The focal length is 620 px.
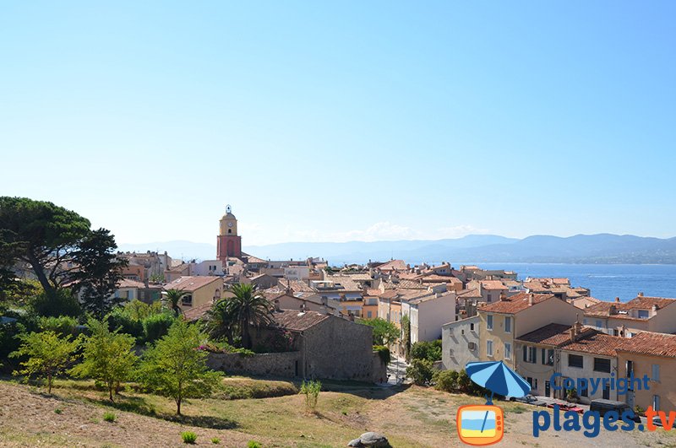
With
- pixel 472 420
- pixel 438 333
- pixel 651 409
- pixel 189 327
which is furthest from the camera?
pixel 438 333

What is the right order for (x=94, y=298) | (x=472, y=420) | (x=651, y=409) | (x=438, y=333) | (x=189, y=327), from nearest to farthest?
(x=472, y=420) → (x=189, y=327) → (x=651, y=409) → (x=94, y=298) → (x=438, y=333)

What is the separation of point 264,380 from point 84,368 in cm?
1618

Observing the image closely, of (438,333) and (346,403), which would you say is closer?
(346,403)

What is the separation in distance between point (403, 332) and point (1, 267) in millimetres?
44445

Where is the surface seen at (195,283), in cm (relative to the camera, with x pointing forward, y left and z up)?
(7638, 1744, -735)

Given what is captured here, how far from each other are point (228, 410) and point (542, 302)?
3030 cm

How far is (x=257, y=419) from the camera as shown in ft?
104

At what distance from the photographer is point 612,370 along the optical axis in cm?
4397

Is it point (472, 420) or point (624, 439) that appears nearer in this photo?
point (472, 420)

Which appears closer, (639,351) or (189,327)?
(189,327)

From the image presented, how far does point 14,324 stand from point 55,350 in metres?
11.8

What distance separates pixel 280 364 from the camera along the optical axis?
1855 inches

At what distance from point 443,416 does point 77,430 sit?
24449 mm

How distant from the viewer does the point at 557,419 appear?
37938mm

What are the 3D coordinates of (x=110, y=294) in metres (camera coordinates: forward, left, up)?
(53.75, 19.63, -6.12)

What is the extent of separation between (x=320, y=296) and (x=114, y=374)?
4523cm

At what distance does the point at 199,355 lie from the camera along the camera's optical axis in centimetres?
3156

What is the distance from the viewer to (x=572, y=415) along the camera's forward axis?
38312 mm

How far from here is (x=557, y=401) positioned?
4481cm

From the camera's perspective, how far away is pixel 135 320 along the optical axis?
48938 millimetres

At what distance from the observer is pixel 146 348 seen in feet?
151

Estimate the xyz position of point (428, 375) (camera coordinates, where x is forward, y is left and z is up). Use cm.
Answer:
(5372, -783, -1310)
